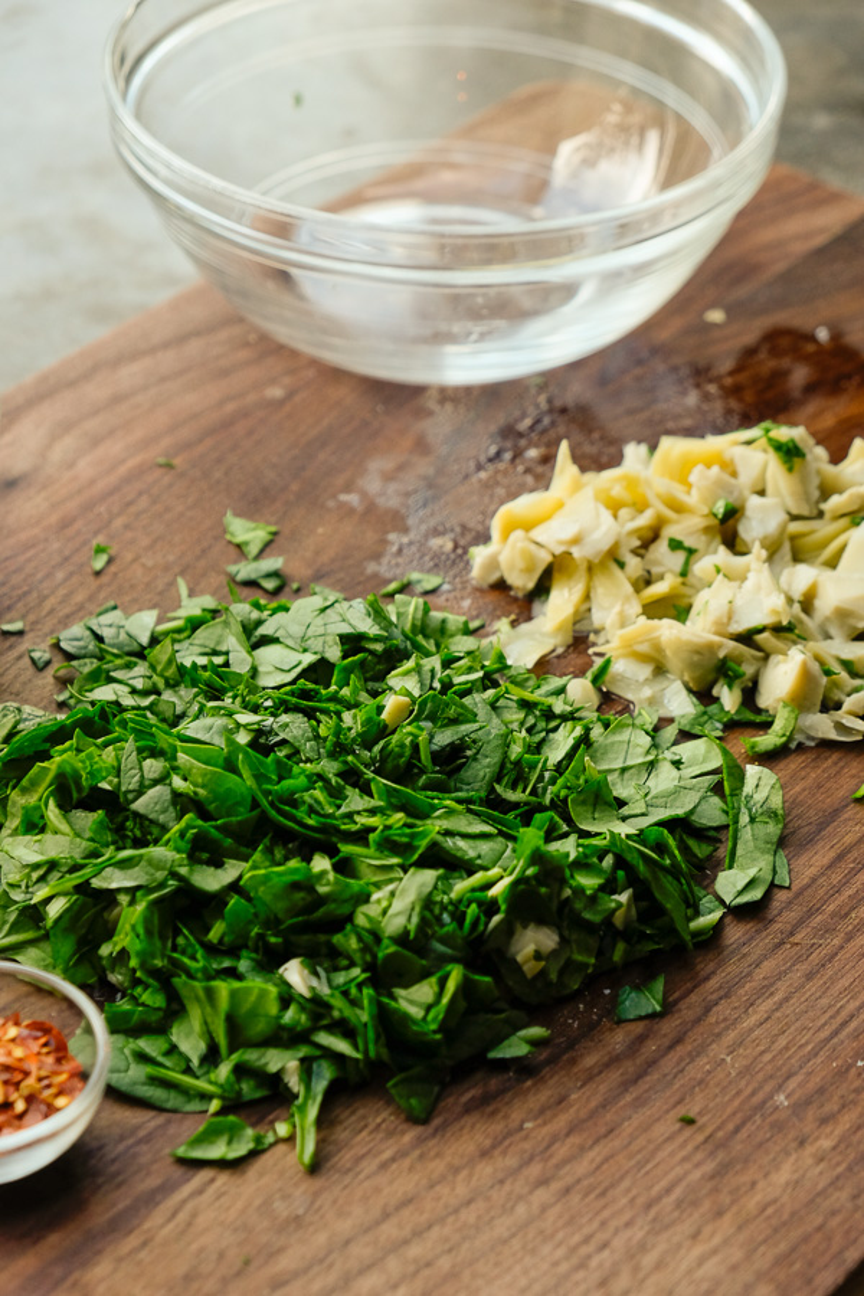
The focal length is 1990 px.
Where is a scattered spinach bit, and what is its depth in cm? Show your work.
Location: (223, 1141)
Edge pixels: (174, 1148), (275, 1134)
Size in pixels = √((275 - 174)² + (1148 - 1134)²) = 102 px
True size ≈ 2.7 cm
Distance = focal length · true size / size in pixels = 1990 · 2.7 / 102 = 52.7 cm
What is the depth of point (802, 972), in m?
0.575
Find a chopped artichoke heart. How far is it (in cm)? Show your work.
Location: (579, 529)
Edge pixels: (532, 536), (617, 523)
Size in pixels = √((617 - 532)² + (536 - 523)²) = 86 px
True size ≈ 2.9 cm
Distance = focal length · true size / size in pixels = 1990 · 2.9 / 86 = 67.1 cm
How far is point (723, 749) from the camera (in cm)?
62.1
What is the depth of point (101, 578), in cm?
68.4
